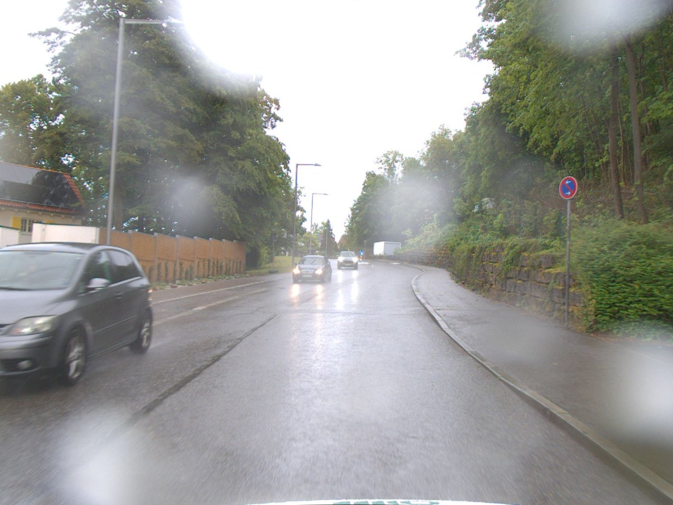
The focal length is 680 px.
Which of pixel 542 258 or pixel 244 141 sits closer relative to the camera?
pixel 542 258

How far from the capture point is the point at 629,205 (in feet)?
68.6

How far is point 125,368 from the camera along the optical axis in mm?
8969

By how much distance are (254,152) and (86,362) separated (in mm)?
30951

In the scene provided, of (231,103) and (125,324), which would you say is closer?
(125,324)

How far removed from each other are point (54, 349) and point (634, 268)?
9.43m

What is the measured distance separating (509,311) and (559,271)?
2.01 meters

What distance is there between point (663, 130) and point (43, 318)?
20.6 meters

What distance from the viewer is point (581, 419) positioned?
6073mm

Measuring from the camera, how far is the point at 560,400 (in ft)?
22.8

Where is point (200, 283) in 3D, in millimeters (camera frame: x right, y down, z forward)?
(-5875, 1279, 29597)

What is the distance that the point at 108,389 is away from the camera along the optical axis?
24.7 ft

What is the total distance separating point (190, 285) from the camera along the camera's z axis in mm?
27811

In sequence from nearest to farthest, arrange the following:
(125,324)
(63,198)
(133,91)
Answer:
(125,324)
(133,91)
(63,198)

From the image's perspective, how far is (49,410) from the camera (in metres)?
7.74

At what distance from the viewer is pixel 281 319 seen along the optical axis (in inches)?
629

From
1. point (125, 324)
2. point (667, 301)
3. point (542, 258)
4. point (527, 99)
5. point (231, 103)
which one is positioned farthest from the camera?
point (231, 103)

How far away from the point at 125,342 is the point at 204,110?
104 feet

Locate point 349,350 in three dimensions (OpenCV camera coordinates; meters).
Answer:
(0.20, 1.48, 10.77)

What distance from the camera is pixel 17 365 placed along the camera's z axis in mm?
7559

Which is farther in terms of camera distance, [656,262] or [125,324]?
[656,262]

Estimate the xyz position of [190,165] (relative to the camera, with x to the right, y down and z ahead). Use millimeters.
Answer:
(-8288, -4725, 38653)

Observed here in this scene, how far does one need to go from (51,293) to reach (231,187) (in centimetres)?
2971
